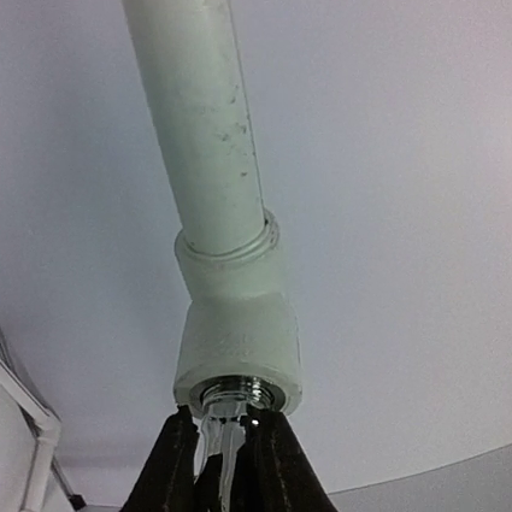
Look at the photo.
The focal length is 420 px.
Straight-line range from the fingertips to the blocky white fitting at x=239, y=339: 2.4 centimeters.
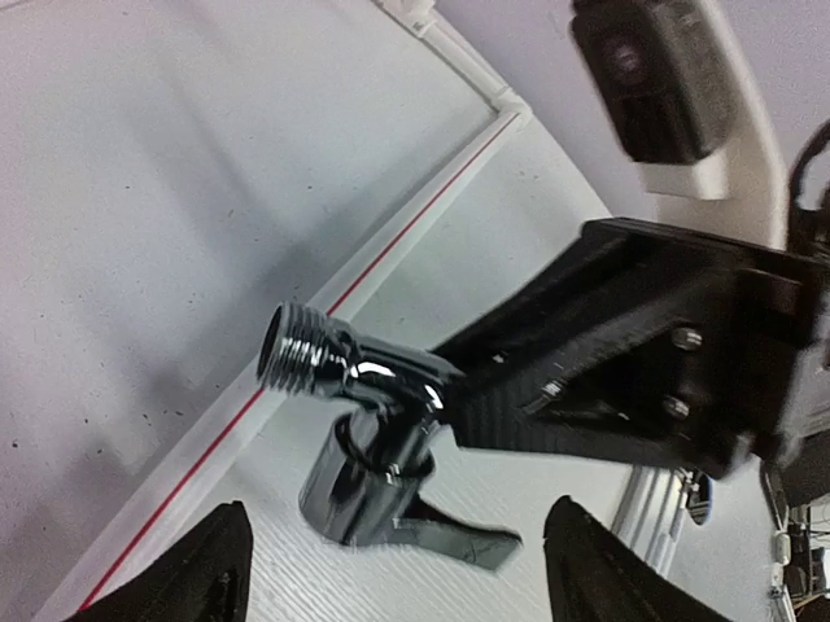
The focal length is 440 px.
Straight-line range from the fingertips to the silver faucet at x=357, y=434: 2.5 centimeters.
